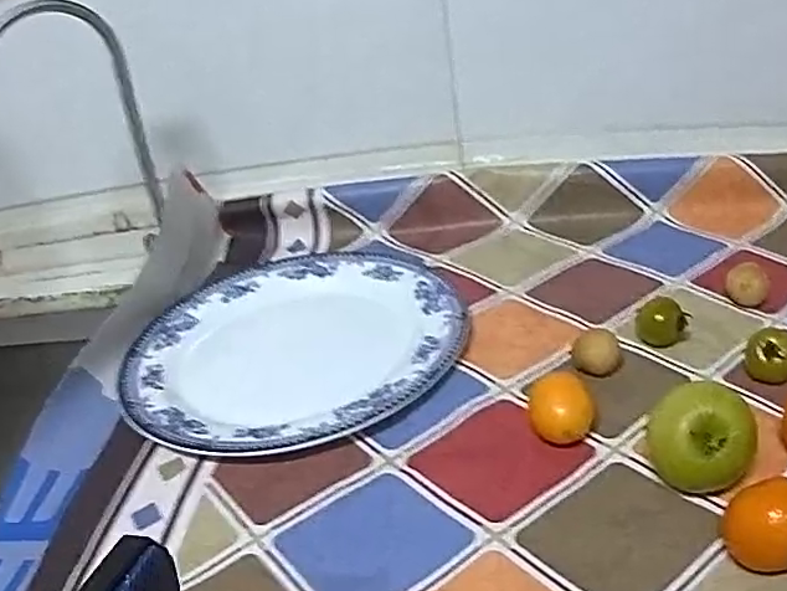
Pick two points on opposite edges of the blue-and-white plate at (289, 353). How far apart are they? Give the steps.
Actual size ≈ 21.5 cm
Edge pixels: (120, 401), (463, 305)
Size in pixels = √((463 − 120)² + (401 − 305)²) = 356 px
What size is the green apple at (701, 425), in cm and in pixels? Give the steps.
Actual size ≈ 4.8 cm
Edge pixels: (701, 381), (701, 493)
Size in pixels = 493 − 381 = 112 px
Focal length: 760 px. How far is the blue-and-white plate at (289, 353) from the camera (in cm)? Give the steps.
Distance from the camera = focal length × actual size / size in pixels = 760 × 21.5 / 356 = 45.9 cm
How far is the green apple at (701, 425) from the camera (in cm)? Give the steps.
Distance from the camera = focal length × actual size / size in pixels = 760 × 4.8 / 112 = 32.6 cm
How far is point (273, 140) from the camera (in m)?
0.590
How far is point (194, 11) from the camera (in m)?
0.531
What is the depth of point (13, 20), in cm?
38.9
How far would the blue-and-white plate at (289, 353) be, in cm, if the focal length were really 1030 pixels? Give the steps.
Distance from the camera = focal length × actual size / size in pixels = 1030 × 21.5 / 356 = 62.2 cm
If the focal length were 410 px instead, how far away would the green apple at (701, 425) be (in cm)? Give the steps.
Distance from the camera = focal length × actual size / size in pixels = 410 × 4.8 / 112 = 17.6 cm
